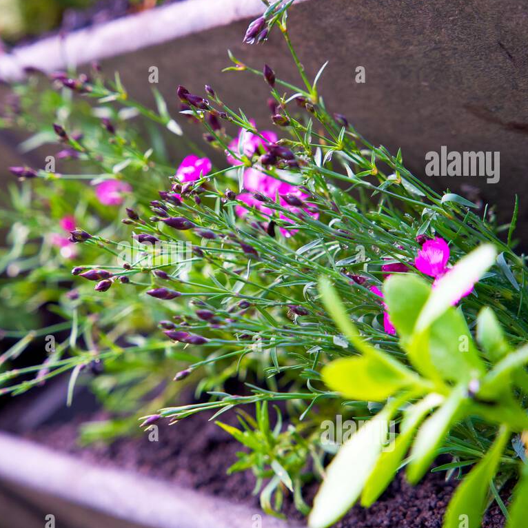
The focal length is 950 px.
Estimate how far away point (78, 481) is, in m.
0.57
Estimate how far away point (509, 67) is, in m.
0.41
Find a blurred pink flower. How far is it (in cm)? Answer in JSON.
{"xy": [438, 263], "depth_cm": 37.3}
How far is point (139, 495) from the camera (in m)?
0.53
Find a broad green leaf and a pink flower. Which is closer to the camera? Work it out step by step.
Broad green leaf: pixel (471, 500), depth ≈ 30.0 cm
Pink flower: pixel (271, 192), depth ≈ 43.2 cm
Comparison: 30.0 < 43.2
Closer: broad green leaf
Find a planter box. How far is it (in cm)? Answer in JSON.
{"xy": [85, 500], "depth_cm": 56.0}
